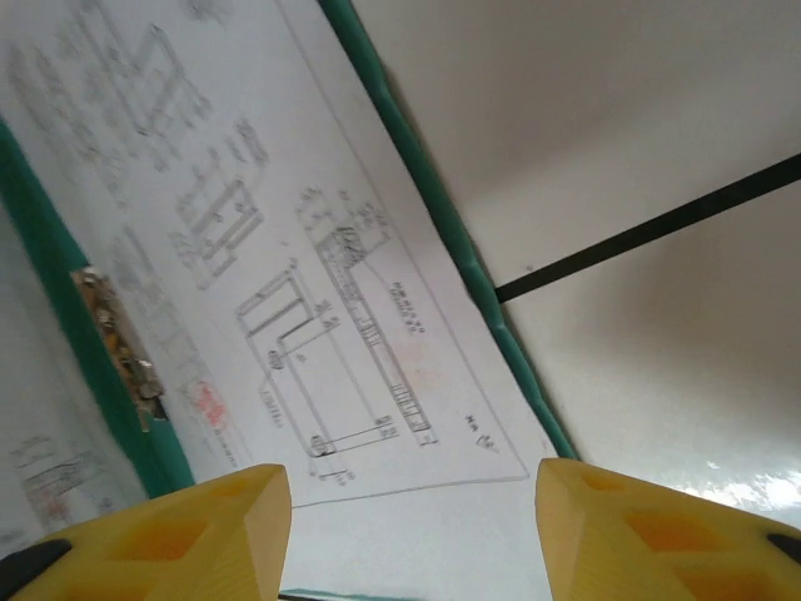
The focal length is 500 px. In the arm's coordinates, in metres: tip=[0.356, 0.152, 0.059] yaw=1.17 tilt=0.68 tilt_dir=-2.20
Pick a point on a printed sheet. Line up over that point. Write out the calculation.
Printed sheet: at (314, 251)
Spot straight below the gripper: (513, 399)
Gap right in the picture ≈ -0.069 m
Gap up in the picture ≈ 0.030 m
Picture right, in the arm's axes = (cos(yaw), sin(yaw)) = (cos(1.17), sin(1.17)) = (0.390, 0.921)
Picture up, in the arm's axes = (-sin(yaw), cos(yaw)) = (-0.921, 0.390)
Move = gap right × picture right + gap up × picture up = -0.069 × (0.390, 0.921) + 0.030 × (-0.921, 0.390) = (-0.055, -0.052) m
New position = tip + move = (0.356, 0.152) + (-0.055, -0.052) = (0.301, 0.100) m
Distance to move = √((-0.055)² + (-0.052)²) = 0.076 m
Lined up to begin with (within 0.02 m)? 0.076 ≥ 0.02, so no
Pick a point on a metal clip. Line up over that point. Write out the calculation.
Metal clip: at (119, 344)
Spot straight below the gripper: (513, 399)
Gap right in the picture ≈ -0.217 m
Gap up in the picture ≈ -0.033 m, after correcting for the viewing angle (in raw pixels, the point is above the landing spot)
Picture right, in the arm's axes = (cos(yaw), sin(yaw)) = (cos(1.17), sin(1.17)) = (0.390, 0.921)
Picture up, in the arm's axes = (-sin(yaw), cos(yaw)) = (-0.921, 0.390)
Move = gap right × picture right + gap up × picture up = -0.217 × (0.390, 0.921) + (-0.033) × (-0.921, 0.390) = (-0.054, -0.213) m
New position = tip + move = (0.356, 0.152) + (-0.054, -0.213) = (0.302, -0.061) m
Distance to move = √((-0.054)² + (-0.213)²) = 0.220 m
Lined up to begin with (within 0.02 m)? 0.220 ≥ 0.02, so no
